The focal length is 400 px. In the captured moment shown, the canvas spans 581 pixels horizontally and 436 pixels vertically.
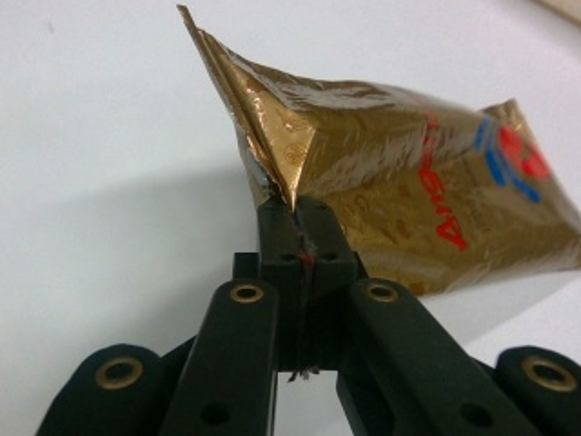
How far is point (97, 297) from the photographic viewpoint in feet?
0.526

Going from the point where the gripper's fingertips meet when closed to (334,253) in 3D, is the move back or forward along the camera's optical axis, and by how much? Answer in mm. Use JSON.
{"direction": "back", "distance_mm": 29}

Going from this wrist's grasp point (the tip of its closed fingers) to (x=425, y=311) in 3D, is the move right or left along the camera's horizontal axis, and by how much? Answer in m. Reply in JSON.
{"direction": "right", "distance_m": 0.025}

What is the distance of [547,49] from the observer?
296 mm

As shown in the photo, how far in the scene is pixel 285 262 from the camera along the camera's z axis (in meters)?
0.081

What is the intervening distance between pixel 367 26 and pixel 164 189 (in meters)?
0.203

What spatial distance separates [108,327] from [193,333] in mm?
35

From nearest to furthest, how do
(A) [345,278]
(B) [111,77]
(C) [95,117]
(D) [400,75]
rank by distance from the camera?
(A) [345,278], (C) [95,117], (B) [111,77], (D) [400,75]

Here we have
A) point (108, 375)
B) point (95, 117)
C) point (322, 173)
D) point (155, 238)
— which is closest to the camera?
point (108, 375)

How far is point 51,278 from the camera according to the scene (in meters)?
0.162

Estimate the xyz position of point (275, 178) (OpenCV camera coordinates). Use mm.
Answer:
(-5, -11, 115)

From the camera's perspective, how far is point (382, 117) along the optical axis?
12.9 centimetres

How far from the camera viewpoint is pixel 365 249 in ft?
0.419

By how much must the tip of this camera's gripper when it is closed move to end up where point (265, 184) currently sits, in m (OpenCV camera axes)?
(-0.007, -0.018, 0.007)

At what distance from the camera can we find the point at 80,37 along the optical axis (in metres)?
0.263

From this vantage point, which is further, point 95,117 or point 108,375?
point 95,117

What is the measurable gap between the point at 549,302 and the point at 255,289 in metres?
0.161

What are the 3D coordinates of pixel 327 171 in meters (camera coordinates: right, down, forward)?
(0.011, -0.014, 0.123)

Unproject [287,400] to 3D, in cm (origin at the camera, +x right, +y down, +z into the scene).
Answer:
(-0.1, 6.8, 14.7)

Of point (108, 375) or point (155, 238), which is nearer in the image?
point (108, 375)

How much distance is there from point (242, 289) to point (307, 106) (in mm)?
64

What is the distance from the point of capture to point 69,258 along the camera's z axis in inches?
6.63

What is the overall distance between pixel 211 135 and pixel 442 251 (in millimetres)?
138

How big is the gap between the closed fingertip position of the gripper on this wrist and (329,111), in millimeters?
41

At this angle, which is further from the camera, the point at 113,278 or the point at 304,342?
the point at 113,278

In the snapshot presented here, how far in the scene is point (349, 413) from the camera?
0.252ft

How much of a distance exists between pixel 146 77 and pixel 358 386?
23.3 centimetres
